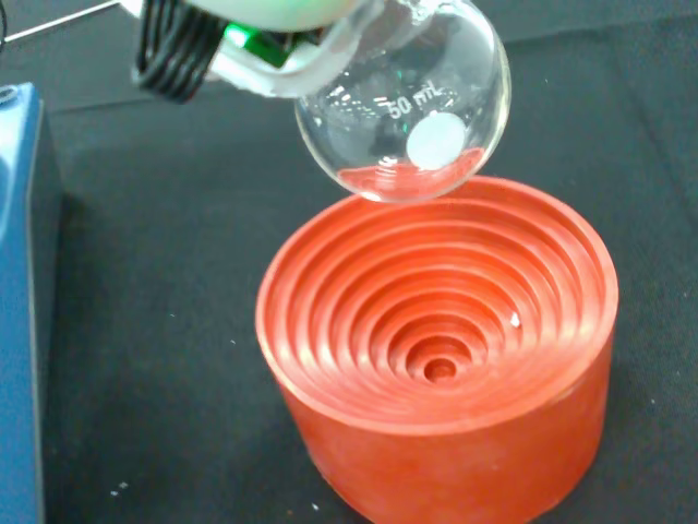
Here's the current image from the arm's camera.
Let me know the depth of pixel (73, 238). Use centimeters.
Maybe 31.0 cm.
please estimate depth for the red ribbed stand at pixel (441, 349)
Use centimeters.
Its depth is about 20.8 cm.
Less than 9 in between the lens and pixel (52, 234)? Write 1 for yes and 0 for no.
0
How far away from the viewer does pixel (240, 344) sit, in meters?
About 0.242 m from the camera.
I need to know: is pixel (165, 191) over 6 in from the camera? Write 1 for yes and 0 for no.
1
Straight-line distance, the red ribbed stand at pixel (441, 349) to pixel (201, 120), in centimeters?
It's about 22.2 cm.
